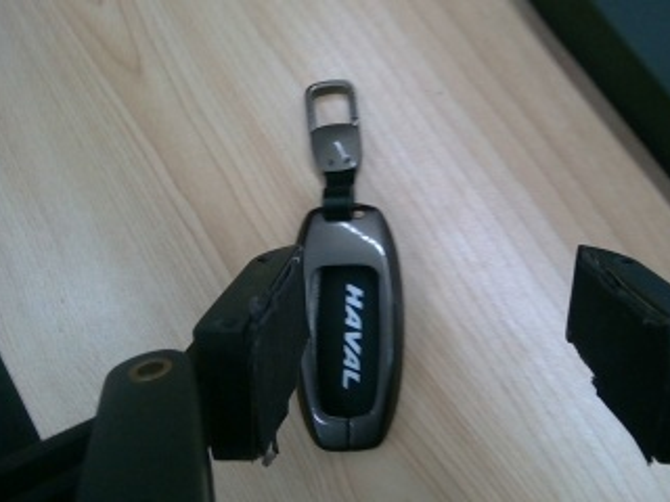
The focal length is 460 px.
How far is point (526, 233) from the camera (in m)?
0.189
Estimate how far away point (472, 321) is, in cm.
18.2
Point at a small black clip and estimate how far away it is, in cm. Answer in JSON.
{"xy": [336, 147], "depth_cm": 18.4}
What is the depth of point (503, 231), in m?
0.189
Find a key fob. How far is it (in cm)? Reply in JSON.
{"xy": [352, 360], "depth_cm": 15.9}
